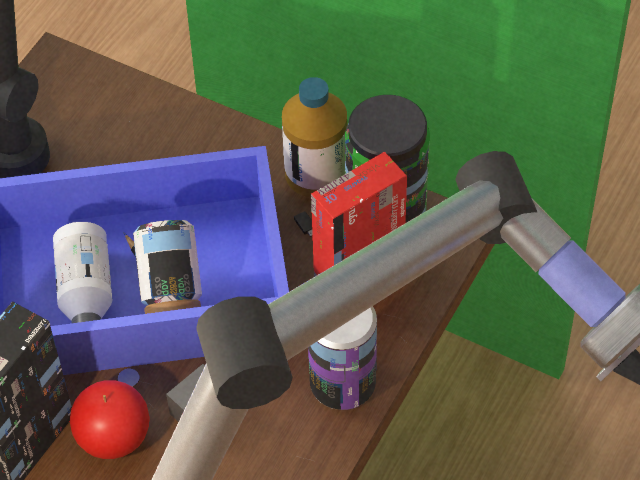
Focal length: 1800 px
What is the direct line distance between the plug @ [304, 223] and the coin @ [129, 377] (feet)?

approx. 0.8 feet

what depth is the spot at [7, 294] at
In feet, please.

approx. 6.1 feet

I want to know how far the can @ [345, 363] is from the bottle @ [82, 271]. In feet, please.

approx. 1.0 feet

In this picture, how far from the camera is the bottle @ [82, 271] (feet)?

approx. 5.9 feet

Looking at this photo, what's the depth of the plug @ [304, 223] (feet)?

approx. 6.2 feet

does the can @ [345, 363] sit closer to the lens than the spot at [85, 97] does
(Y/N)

Y

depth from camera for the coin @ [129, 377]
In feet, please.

approx. 5.9 feet

